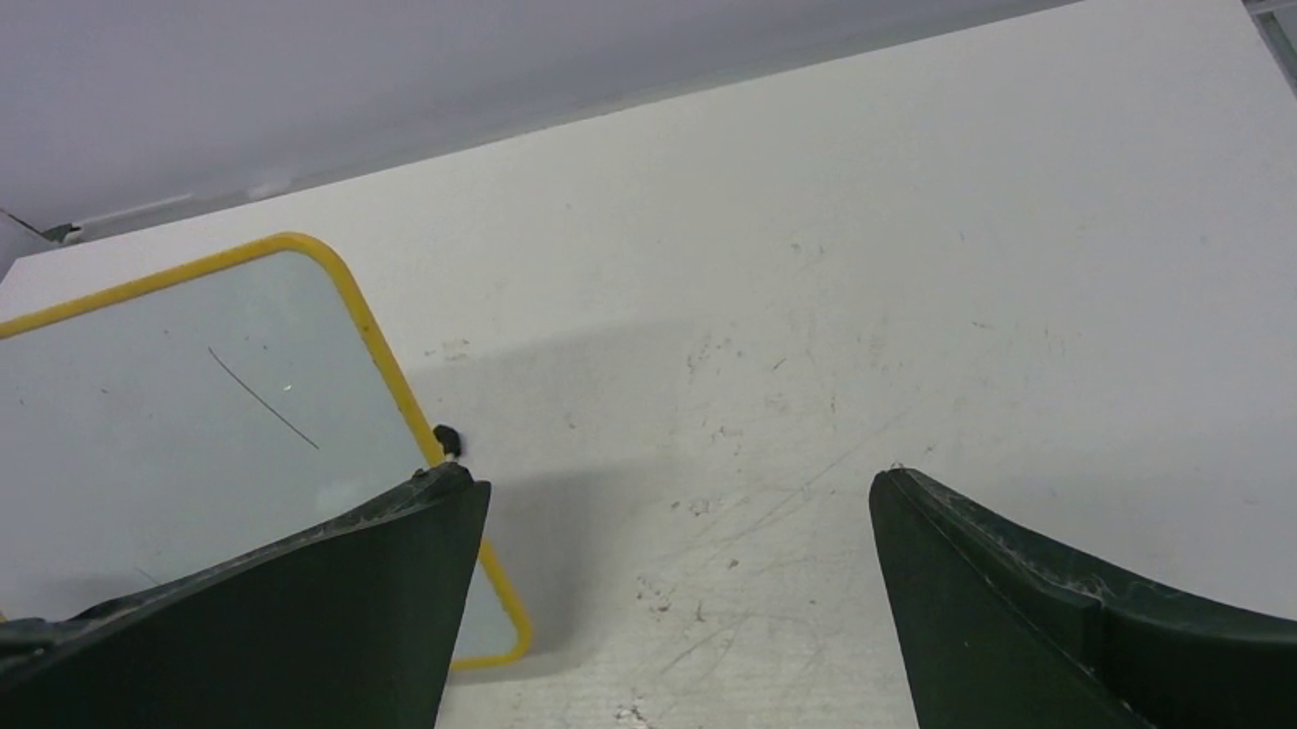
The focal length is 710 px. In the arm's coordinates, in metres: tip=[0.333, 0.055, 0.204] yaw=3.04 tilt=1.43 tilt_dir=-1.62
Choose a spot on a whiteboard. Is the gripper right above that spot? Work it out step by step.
Whiteboard: pixel (205, 416)
Spot straight below the gripper: (826, 660)
Gap right in the picture: about -0.212 m
Gap up in the picture: about 0.074 m
Picture right, in the arm's axes = (cos(yaw), sin(yaw)) = (cos(3.04), sin(3.04)) = (-0.995, 0.101)
Picture up, in the arm's axes = (-sin(yaw), cos(yaw)) = (-0.101, -0.995)
Move = gap right * picture right + gap up * picture up = -0.212 * (-0.995, 0.101) + 0.074 * (-0.101, -0.995) = (0.203, -0.095) m
Target = tip + move = (0.333, 0.055) + (0.203, -0.095) = (0.536, -0.040) m
Distance to move = sqrt(0.203^2 + (-0.095)^2) = 0.224 m
Lined up (within 0.02 m)? 0.224 >= 0.02, so no
